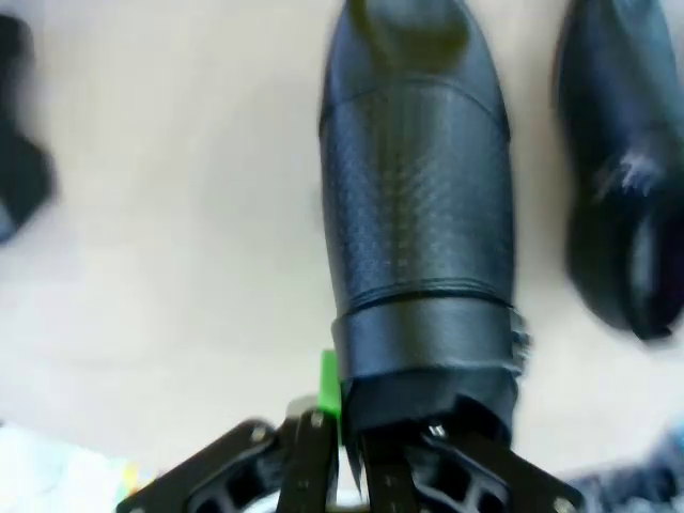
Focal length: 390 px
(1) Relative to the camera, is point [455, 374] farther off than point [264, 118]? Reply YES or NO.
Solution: NO
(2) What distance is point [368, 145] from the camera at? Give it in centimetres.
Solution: Its depth is about 11.8 centimetres.
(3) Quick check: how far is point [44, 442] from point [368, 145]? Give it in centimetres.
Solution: Close to 106.4 centimetres.
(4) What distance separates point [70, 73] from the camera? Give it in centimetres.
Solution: I'd say 20.8 centimetres.
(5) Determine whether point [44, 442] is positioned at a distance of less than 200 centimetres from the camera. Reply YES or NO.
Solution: YES
